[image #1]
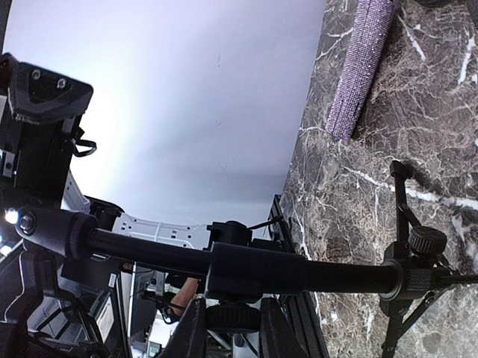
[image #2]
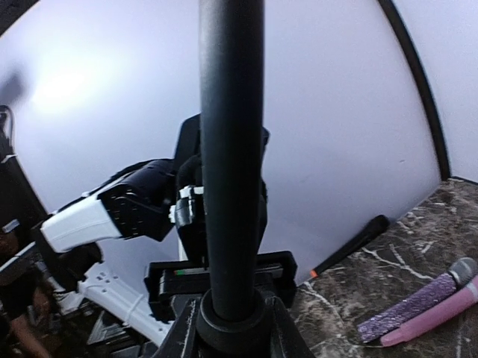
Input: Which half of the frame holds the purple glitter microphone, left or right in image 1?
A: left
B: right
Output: B
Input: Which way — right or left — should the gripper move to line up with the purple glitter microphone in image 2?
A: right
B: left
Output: A
